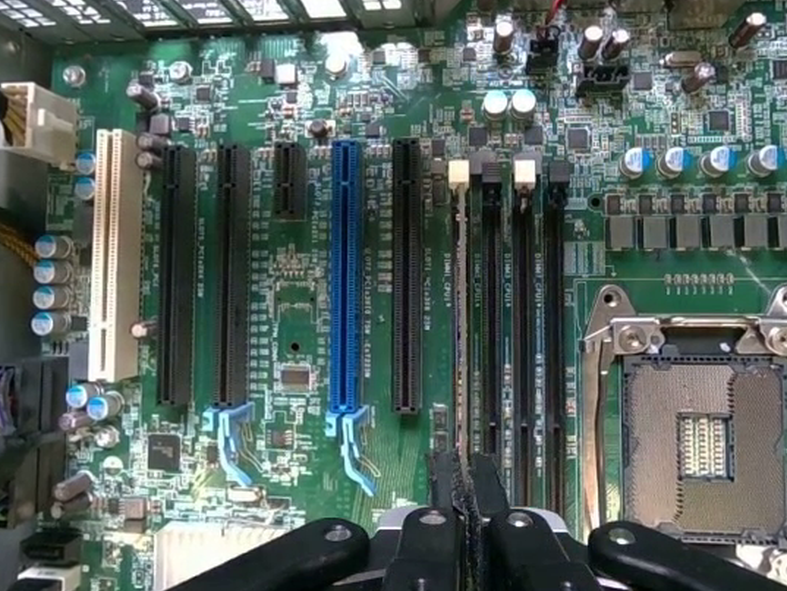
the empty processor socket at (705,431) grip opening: 0.049 m
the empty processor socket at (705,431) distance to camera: 0.184 m
